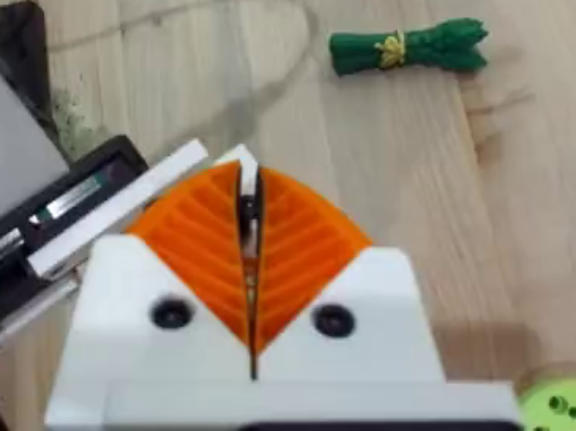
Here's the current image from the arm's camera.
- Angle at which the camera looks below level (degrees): 81
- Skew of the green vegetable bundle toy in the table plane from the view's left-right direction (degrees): 1
